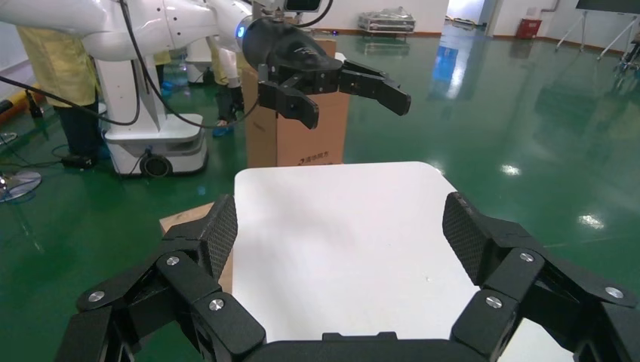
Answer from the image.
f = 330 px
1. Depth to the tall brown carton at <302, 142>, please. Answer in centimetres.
Approximately 161.2 centimetres.
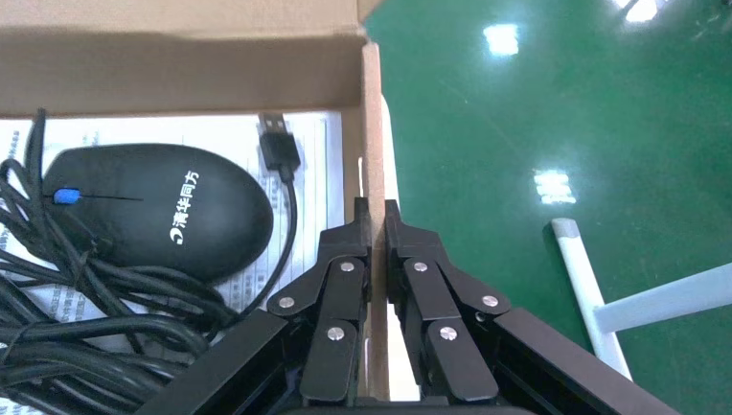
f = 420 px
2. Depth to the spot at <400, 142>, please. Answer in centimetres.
Approximately 102.0 centimetres.
